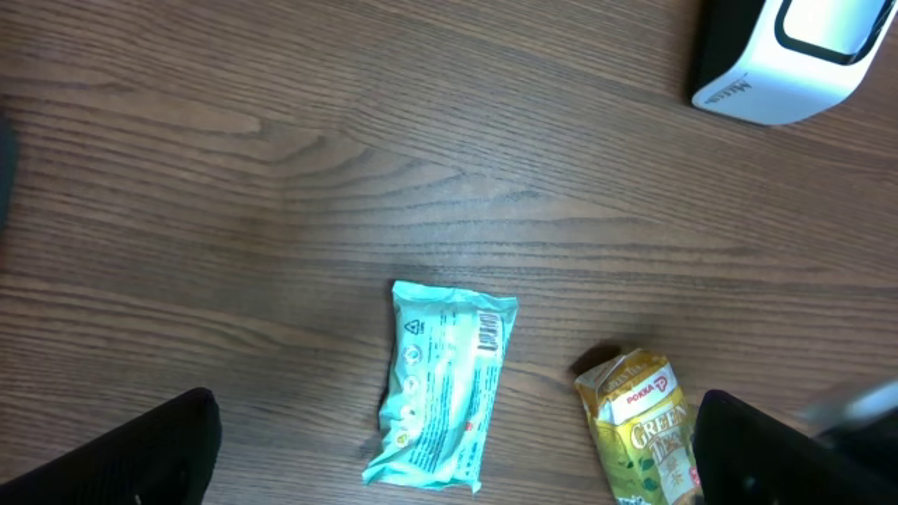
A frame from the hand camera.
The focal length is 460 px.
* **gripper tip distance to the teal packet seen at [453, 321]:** 192 millimeters.
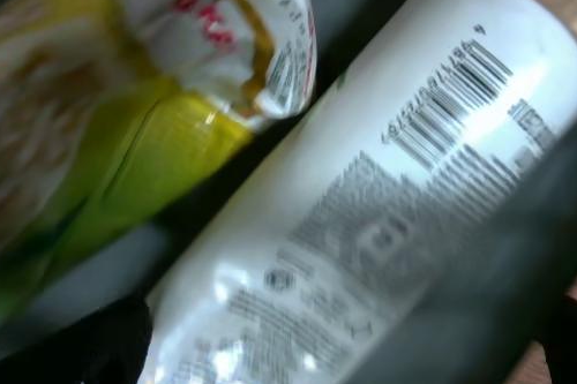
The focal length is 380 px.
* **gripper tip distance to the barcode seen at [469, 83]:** 65 millimeters.
